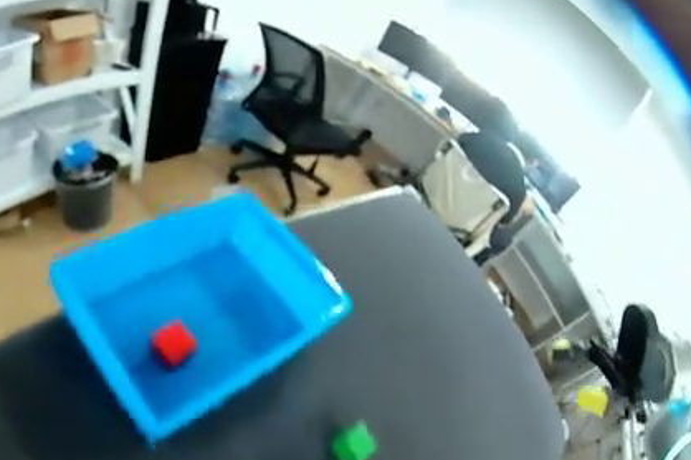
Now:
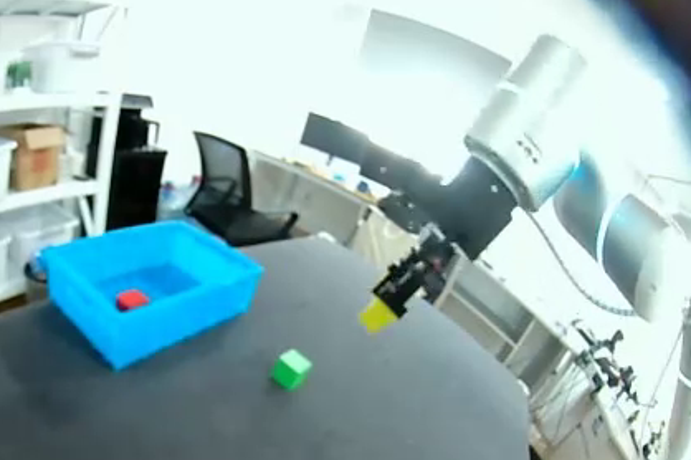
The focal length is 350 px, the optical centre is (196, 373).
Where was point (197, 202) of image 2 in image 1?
[258, 97]
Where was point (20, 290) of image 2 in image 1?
[50, 187]
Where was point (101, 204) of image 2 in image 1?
[145, 96]
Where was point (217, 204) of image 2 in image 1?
[280, 101]
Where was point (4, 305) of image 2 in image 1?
[31, 204]
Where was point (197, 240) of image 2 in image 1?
[267, 230]
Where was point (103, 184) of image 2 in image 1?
[148, 75]
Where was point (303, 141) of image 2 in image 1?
[381, 48]
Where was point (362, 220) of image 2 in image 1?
[440, 153]
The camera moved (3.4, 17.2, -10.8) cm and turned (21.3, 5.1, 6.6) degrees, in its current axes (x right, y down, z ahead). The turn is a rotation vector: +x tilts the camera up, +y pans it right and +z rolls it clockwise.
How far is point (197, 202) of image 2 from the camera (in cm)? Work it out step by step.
In image 1: (258, 97)
Lens distortion: too large to triangulate
Depth ≈ 172.0 cm
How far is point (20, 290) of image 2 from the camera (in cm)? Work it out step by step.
In image 1: (50, 187)
Lens distortion: too large to triangulate
Depth ≈ 138.9 cm
